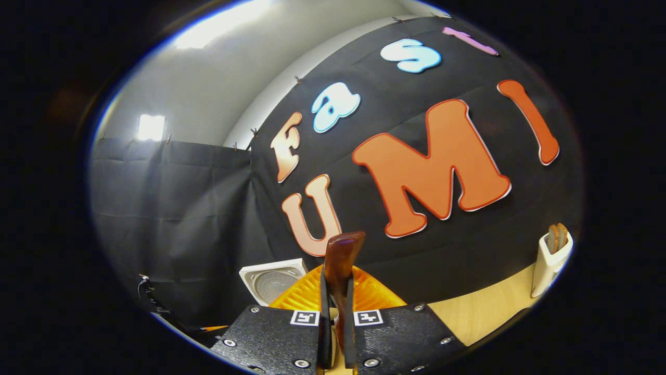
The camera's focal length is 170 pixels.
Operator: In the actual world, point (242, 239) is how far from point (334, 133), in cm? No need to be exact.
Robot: 78 cm
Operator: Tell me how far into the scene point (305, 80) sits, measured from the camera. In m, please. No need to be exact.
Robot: 0.64 m
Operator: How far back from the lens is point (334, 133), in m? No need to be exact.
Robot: 0.51 m
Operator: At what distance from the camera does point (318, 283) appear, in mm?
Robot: 102 mm
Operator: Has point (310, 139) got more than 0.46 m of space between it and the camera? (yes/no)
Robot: yes
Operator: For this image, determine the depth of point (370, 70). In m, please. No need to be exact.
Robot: 0.42 m
